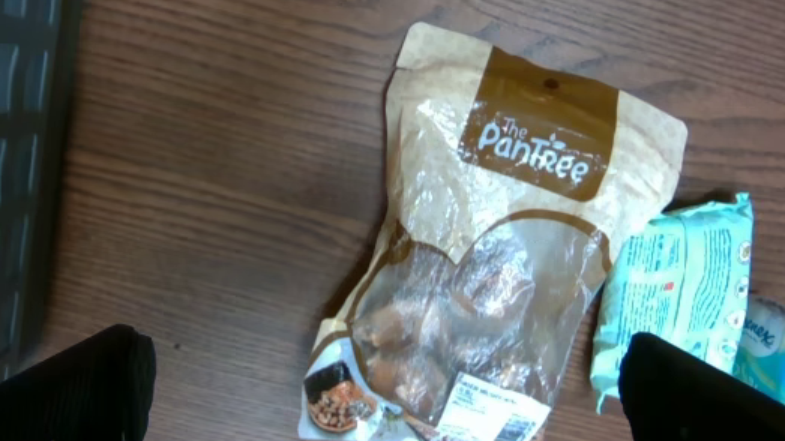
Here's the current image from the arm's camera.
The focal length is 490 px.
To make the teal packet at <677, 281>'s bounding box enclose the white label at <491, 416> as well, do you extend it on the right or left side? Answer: left
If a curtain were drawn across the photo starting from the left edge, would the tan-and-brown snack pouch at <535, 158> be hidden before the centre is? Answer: no
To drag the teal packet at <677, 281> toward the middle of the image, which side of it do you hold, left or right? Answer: left
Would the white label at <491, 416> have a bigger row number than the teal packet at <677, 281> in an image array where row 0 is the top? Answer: yes
